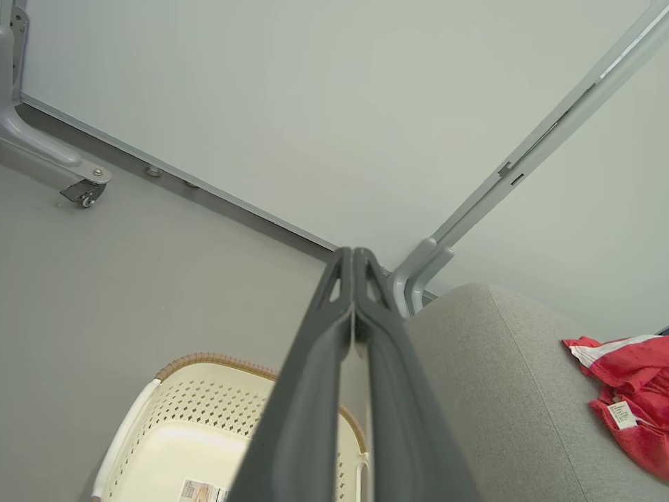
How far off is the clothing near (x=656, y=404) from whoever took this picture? 437 millimetres
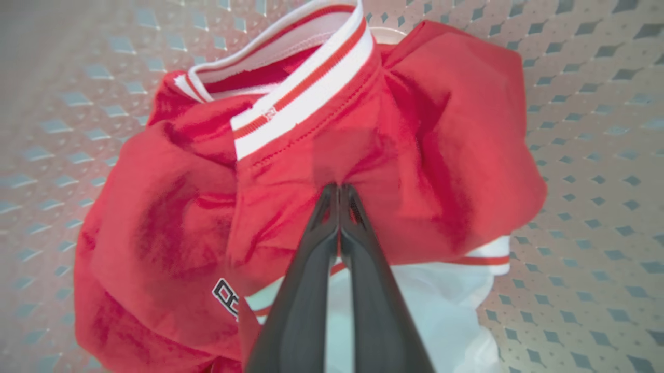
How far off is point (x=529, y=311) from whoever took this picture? 139 millimetres
